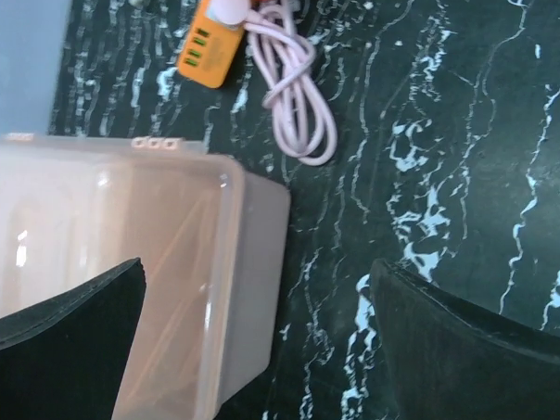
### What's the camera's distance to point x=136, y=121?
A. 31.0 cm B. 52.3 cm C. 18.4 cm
B.

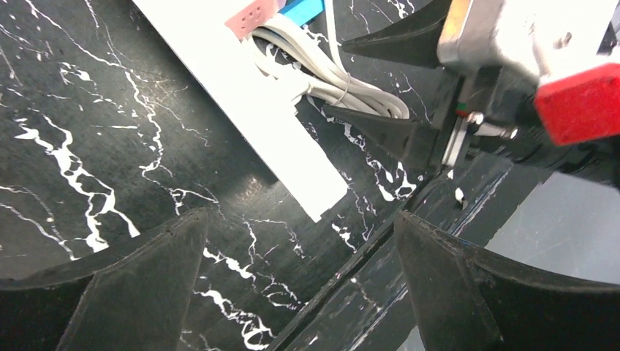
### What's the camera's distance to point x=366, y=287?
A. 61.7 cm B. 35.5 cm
B.

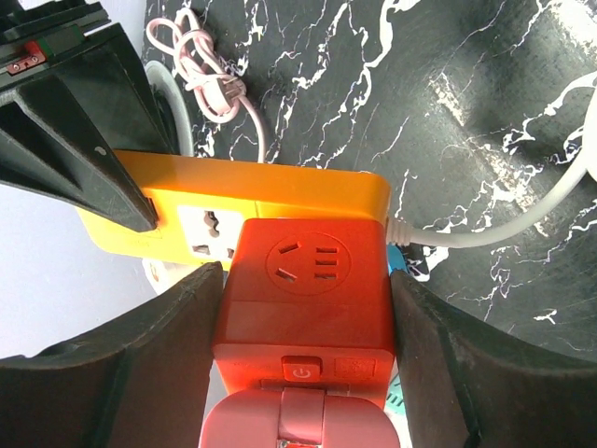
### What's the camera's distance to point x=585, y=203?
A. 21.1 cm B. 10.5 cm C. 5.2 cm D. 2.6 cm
A.

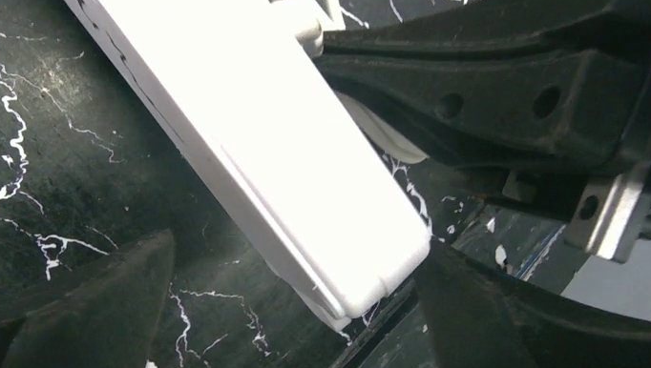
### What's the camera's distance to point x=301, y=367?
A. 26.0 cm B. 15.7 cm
A.

